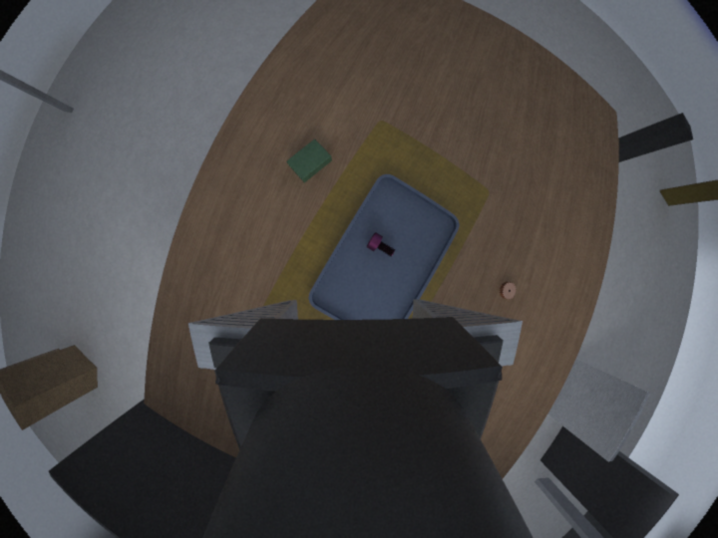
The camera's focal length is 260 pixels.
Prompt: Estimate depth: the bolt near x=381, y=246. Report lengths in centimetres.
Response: 43.9 cm

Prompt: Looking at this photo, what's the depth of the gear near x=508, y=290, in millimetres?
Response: 464 mm

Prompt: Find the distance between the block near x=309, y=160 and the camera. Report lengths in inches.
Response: 16.7 in

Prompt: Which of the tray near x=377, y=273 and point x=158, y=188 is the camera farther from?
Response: point x=158, y=188

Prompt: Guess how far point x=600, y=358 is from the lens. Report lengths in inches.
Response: 54.3 in

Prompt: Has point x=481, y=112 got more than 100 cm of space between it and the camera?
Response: no

